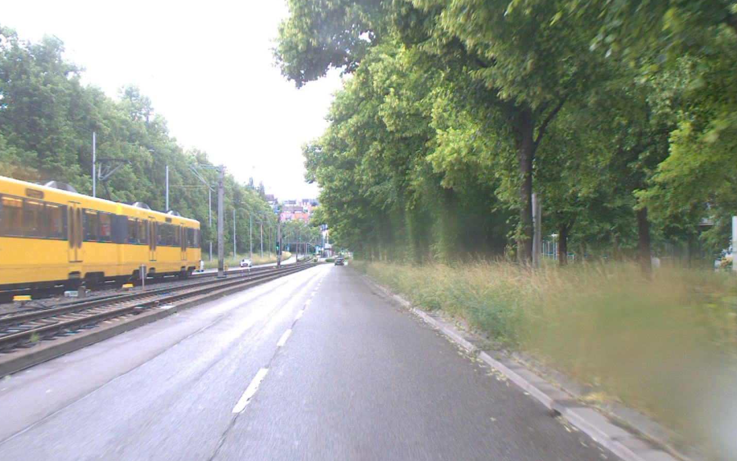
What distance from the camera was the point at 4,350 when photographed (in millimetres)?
12109

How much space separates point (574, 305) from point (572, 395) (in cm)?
191

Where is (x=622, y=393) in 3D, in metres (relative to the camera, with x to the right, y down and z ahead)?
(2.33, 1.42, 7.60)

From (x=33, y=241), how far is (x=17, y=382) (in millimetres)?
17377

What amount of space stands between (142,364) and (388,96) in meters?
15.6

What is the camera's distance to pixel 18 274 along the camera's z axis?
2468 centimetres

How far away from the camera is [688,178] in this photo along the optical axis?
20.6 m

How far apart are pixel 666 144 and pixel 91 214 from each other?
20549 mm

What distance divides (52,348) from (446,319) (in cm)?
930

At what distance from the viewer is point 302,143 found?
48956 millimetres

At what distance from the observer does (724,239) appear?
3814 cm

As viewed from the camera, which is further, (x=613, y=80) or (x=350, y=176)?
(x=350, y=176)

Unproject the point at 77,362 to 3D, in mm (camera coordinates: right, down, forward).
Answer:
(-3963, 1717, 11254)

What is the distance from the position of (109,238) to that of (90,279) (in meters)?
3.27

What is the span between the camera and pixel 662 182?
79.1ft

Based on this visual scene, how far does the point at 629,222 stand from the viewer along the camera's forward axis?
38.3 metres

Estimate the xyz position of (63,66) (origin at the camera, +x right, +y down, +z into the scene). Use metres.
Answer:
(-22.83, -11.72, 62.23)

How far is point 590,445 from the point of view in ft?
22.5

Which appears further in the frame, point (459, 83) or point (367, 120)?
point (367, 120)

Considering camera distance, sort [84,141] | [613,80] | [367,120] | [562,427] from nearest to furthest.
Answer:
[562,427], [613,80], [367,120], [84,141]

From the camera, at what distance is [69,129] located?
6102 centimetres

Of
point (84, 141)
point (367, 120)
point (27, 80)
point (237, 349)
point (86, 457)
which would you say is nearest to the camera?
point (86, 457)

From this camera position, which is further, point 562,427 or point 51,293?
point 51,293
